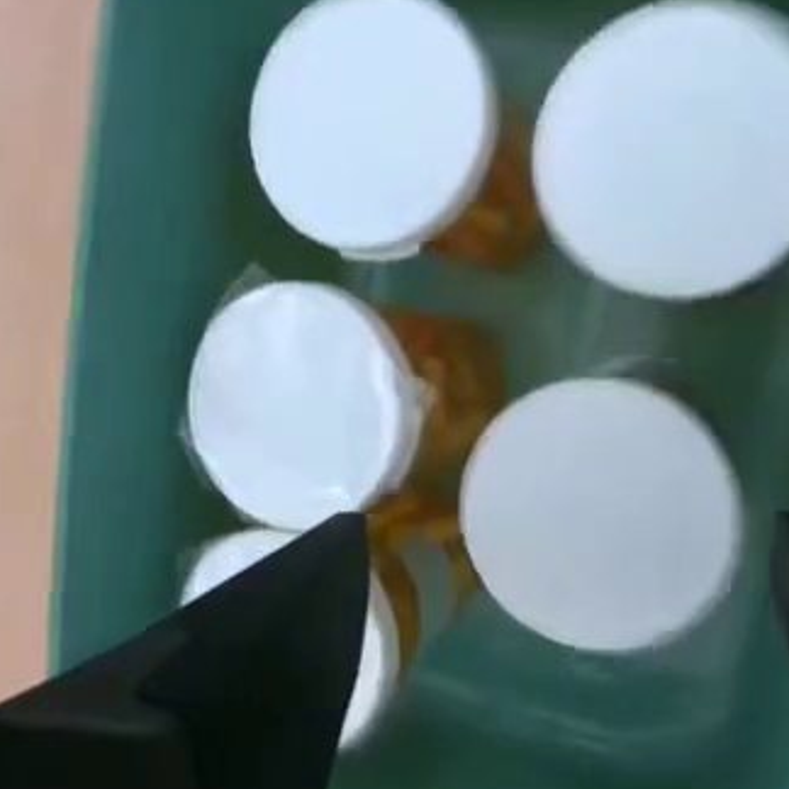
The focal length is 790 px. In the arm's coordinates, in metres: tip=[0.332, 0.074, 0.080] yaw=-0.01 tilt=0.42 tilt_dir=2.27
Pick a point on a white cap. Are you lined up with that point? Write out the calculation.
White cap: at (687, 127)
Going straight down, the gripper lands at: (596, 530)
Gap right in the picture ≈ 0.014 m
Gap up in the picture ≈ 0.061 m
Picture right, in the arm's axes = (cos(yaw), sin(yaw)) = (cos(-0.01), sin(-0.01)) = (1.000, -0.010)
Picture up, in the arm's axes = (-sin(yaw), cos(yaw)) = (0.010, 1.000)
Move = gap right × picture right + gap up × picture up = 0.014 × (1.000, -0.010) + 0.061 × (0.010, 1.000) = (0.015, 0.061) m
New position = tip + move = (0.332, 0.074) + (0.015, 0.061) = (0.347, 0.135) m
Distance to move = √(0.015² + 0.061²) = 0.063 m
Lined up (within 0.02 m)? 0.063 ≥ 0.02, so no
